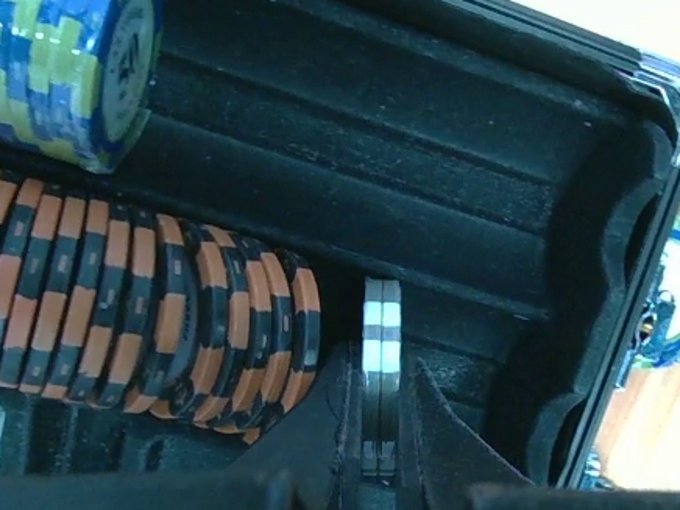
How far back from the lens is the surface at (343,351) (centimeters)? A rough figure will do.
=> 14 cm from the camera.
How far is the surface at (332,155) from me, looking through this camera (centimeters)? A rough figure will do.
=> Depth: 15 cm.
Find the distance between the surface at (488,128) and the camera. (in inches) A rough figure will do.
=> 6 in or so.
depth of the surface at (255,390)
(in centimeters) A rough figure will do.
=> I'd estimate 13 cm.
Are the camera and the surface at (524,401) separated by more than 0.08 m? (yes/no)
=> yes
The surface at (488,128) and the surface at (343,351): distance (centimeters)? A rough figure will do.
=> Around 6 cm.
